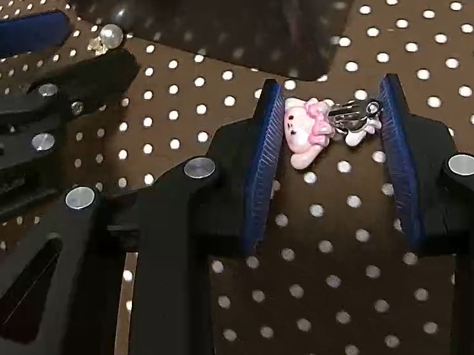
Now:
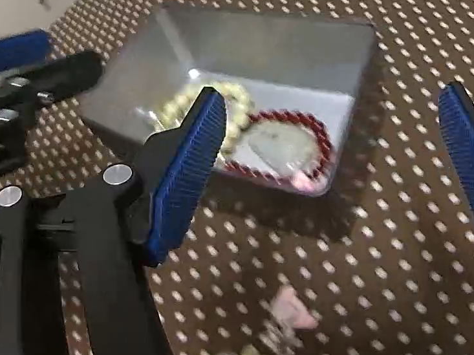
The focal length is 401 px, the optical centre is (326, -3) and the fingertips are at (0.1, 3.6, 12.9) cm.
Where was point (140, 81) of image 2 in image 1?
out of view
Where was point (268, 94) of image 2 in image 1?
out of view
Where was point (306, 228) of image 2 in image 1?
[270, 61]
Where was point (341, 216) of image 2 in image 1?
[318, 46]
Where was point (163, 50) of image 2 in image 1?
out of view
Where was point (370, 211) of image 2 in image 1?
[355, 39]
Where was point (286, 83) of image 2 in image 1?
out of view
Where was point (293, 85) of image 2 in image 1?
out of view
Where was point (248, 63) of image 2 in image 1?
out of view
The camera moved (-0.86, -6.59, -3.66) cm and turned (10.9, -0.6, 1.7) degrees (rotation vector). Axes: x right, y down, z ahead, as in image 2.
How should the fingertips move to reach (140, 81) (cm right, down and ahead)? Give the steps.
In image 1: out of view, so can't triangulate
Depth by eye: about 22.8 cm
Right of the camera: about -11.7 cm
Down from the camera: about 5.3 cm
Offset = (right, down, depth) - fingertips = (-11.7, 5.3, 22.8) - (0.1, 3.6, 12.9) = (-11.8, 1.7, 9.9) cm
Between the fingers? no
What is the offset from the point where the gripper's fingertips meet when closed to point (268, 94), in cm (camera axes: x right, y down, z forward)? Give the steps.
In image 1: out of view, so can't triangulate
Depth by eye: about 25.8 cm
Right of the camera: about -3.9 cm
Down from the camera: about 6.5 cm
Offset = (right, down, depth) - fingertips = (-3.9, 6.5, 25.8) - (0.1, 3.6, 12.9) = (-4.0, 2.9, 12.9) cm
Between the fingers? no
